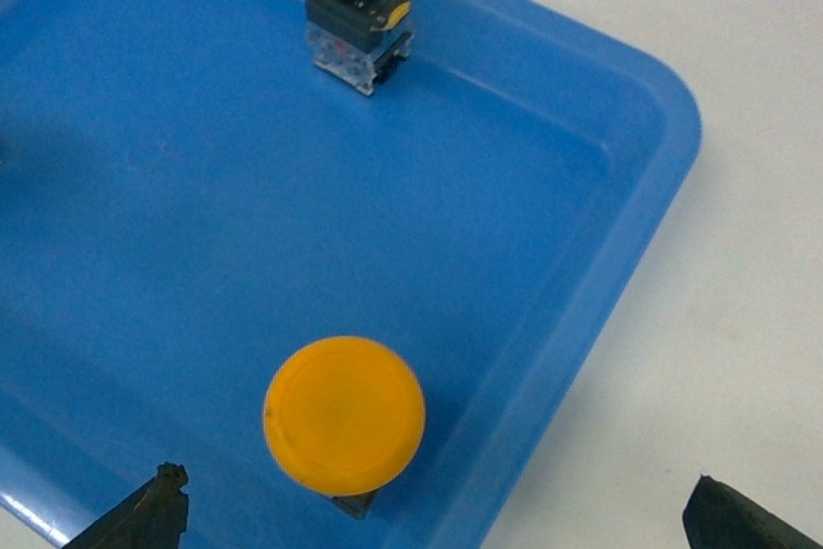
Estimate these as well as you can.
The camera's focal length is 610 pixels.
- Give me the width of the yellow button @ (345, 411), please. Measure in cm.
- 3.9 centimetres.
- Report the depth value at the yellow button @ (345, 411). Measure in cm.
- 14.6 centimetres.
